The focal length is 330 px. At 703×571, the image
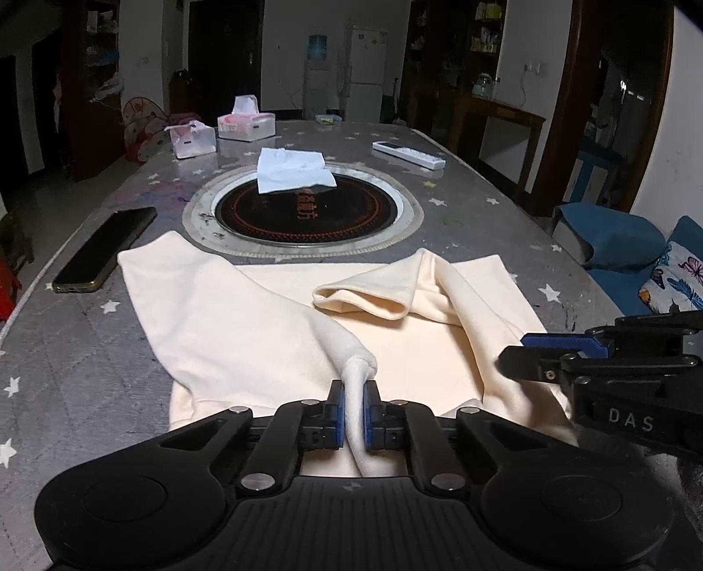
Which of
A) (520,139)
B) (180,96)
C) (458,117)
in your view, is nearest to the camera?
(458,117)

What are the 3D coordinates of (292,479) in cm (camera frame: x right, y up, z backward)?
(-1.3, -3.7, -6.4)

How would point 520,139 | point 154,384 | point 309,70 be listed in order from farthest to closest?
point 309,70 → point 520,139 → point 154,384

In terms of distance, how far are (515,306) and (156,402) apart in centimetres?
28.6

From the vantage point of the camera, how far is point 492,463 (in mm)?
65

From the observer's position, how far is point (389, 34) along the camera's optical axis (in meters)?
3.362

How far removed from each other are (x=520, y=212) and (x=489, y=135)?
8.778ft

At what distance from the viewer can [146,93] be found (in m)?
2.631

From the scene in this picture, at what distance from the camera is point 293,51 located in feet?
11.295

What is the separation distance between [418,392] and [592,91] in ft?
8.975

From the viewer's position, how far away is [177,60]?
112.63 inches

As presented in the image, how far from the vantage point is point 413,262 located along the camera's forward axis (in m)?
0.256

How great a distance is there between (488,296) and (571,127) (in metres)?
2.458

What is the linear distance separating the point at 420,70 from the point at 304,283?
4.618 m

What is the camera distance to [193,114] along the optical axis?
2.672m

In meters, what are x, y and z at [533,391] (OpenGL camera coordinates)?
(0.102, -0.047, -0.163)

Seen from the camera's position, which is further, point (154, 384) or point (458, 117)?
point (458, 117)

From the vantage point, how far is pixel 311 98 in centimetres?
389.5

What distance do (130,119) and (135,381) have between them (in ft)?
13.901

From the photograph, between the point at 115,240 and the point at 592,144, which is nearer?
the point at 115,240

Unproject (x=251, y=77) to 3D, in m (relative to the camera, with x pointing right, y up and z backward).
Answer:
(-1.421, 3.232, -3.557)

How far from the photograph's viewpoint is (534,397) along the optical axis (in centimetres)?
16.1

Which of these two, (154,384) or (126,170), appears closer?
(154,384)
